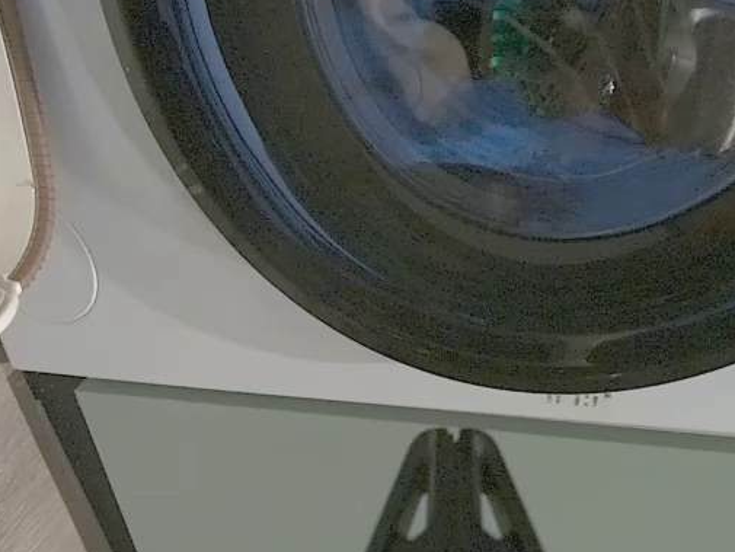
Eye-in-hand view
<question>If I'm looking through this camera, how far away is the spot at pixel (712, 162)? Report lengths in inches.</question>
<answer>15.3</answer>
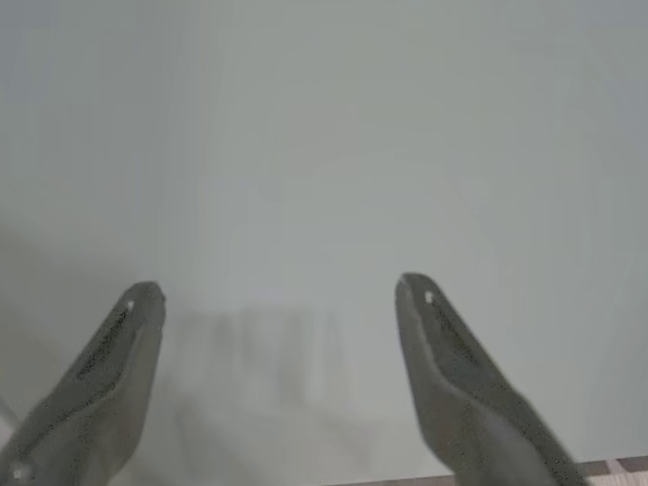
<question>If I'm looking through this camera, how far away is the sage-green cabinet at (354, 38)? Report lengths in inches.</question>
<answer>6.6</answer>
